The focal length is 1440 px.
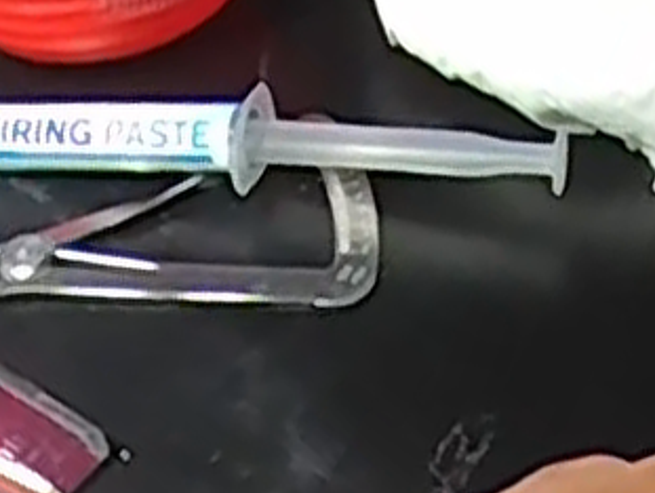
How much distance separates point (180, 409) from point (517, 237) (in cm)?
9.5

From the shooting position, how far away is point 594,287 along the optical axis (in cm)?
34.5

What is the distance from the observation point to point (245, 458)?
30.7 centimetres

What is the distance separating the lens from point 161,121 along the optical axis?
35.1 cm

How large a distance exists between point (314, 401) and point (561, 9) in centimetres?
11.4

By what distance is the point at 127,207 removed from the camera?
0.36 m

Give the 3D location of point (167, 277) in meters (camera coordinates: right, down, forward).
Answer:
(-0.038, 0.007, 0.343)

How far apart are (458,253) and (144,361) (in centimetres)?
8.0

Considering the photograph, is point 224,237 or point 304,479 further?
point 224,237

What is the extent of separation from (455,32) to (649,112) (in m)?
0.06

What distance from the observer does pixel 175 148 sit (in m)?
0.35

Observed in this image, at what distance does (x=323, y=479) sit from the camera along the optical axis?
0.30 meters

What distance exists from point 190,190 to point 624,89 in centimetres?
11.0

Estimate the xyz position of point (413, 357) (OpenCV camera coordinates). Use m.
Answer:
(0.019, 0.025, 0.324)

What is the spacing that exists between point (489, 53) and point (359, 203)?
1.97 inches

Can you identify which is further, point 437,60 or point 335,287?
point 437,60

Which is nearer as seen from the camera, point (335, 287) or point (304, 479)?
point (304, 479)

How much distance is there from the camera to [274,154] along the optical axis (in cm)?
35.1

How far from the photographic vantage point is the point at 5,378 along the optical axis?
1.060ft

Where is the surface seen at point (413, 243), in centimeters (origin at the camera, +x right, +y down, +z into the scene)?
(2.1, -0.1, 34.9)

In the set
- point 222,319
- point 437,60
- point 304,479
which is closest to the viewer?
point 304,479

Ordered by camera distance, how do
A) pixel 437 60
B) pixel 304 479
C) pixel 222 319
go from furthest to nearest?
pixel 437 60
pixel 222 319
pixel 304 479

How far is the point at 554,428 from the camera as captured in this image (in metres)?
0.31
